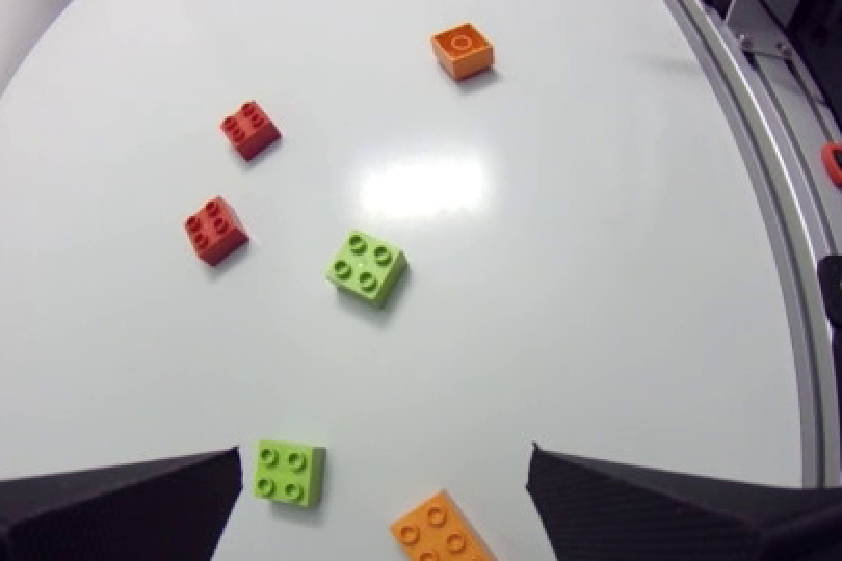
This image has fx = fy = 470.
A grasp on the small green brick at column 369, row 266 requires a jaw opening of about 3.4cm.
Looking through the camera, the small green brick at column 369, row 266 is about 24.8cm away.
